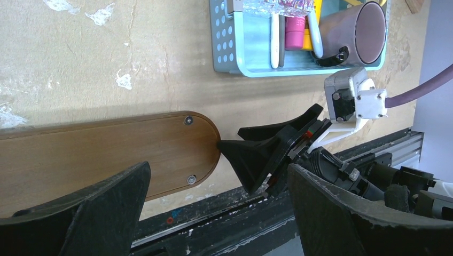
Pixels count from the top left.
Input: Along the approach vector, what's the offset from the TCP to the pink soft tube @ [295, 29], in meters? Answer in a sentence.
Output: Counting only the direction the gripper points, the pink soft tube @ [295, 29] is ahead of the jaw tips by 0.26 meters.
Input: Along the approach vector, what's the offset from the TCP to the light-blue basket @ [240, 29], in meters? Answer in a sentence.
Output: Counting only the direction the gripper points, the light-blue basket @ [240, 29] is ahead of the jaw tips by 0.15 meters.
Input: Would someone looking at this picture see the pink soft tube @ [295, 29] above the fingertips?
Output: Yes.
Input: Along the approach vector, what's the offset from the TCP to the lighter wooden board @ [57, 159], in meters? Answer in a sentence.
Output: Counting only the direction the gripper points, the lighter wooden board @ [57, 159] is ahead of the jaw tips by 0.04 meters.
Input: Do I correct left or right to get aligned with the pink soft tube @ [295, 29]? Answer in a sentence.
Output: To bring the tool in line with the pink soft tube @ [295, 29], nudge it right.
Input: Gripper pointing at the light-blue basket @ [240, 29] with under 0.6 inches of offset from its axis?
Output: No.
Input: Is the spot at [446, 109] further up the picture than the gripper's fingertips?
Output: Yes.
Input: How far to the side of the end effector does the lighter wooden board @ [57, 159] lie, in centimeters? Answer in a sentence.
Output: The left/right gap between the gripper fingers and the lighter wooden board @ [57, 159] measures 16 centimeters left.
